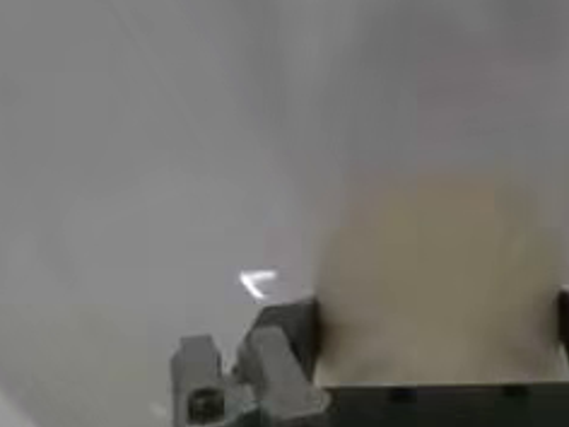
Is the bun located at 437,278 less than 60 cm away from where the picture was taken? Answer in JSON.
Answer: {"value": true}
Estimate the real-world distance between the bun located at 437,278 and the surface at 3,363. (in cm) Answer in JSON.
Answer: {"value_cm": 14.0}
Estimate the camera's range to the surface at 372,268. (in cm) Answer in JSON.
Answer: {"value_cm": 23.2}
